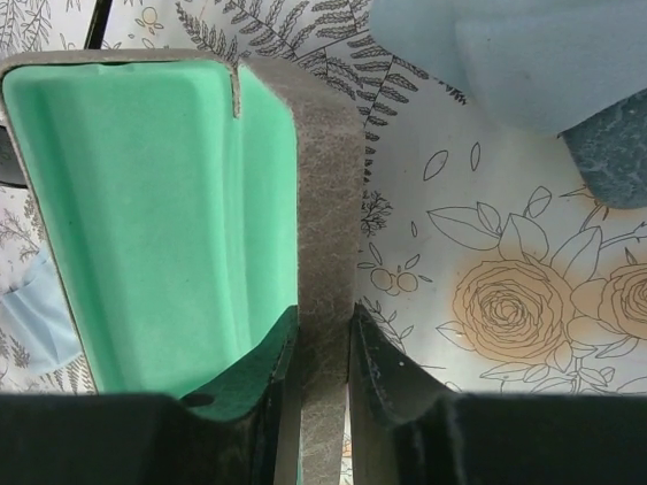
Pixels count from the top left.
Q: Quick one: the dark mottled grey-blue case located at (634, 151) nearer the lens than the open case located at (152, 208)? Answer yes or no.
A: yes
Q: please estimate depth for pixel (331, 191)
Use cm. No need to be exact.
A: 11 centimeters
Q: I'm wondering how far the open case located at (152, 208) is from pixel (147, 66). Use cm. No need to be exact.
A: 5 centimeters
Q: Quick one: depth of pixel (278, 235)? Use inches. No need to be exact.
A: 6 inches
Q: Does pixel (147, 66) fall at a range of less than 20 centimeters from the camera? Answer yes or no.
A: yes
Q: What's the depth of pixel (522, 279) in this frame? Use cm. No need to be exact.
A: 15 centimeters
